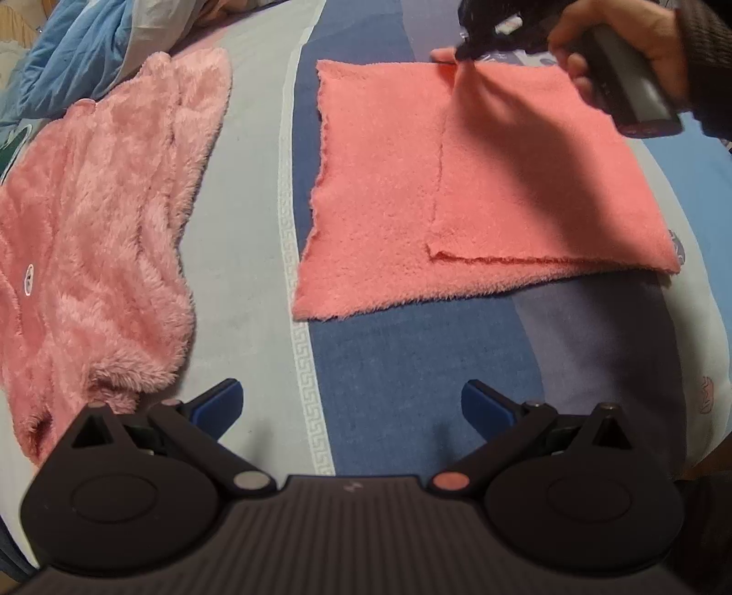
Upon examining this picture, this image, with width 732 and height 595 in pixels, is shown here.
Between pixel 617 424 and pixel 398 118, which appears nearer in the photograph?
pixel 617 424

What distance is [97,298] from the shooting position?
0.236m

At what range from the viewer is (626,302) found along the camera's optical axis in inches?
8.67

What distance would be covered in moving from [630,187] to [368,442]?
1.088 feet

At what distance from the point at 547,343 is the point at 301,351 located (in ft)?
0.606

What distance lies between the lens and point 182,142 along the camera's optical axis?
31.2 centimetres

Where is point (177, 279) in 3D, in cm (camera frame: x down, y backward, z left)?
(-1.9, -25.9, 14.9)

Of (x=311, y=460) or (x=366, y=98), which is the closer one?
(x=311, y=460)

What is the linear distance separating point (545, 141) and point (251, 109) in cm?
32.7

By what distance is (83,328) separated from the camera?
0.203 m

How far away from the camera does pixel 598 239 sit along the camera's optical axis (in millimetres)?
237

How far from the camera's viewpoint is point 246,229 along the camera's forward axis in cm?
29.0

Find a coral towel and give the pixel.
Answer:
(389,183)

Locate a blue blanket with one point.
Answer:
[73,55]

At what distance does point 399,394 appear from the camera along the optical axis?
0.229m

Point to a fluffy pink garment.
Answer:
(92, 220)

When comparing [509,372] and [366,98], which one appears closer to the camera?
[509,372]

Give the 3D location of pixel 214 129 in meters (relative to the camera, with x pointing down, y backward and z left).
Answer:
(-0.196, -0.332, 0.162)

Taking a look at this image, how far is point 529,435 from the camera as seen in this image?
7.6cm

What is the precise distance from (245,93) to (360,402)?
15.24 inches
